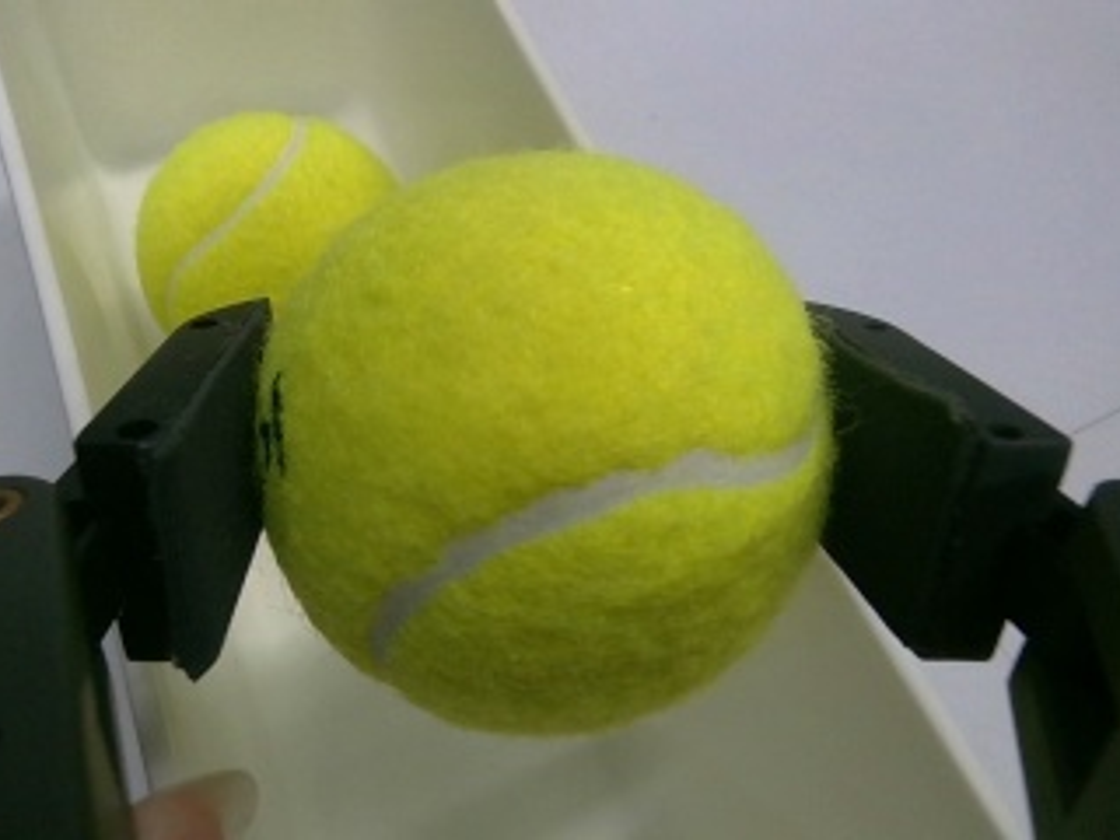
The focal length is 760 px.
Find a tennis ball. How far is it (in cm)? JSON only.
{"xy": [544, 411], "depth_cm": 5.8}
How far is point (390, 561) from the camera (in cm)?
6.3
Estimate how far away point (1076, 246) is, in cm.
27.6
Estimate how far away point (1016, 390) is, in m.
0.25
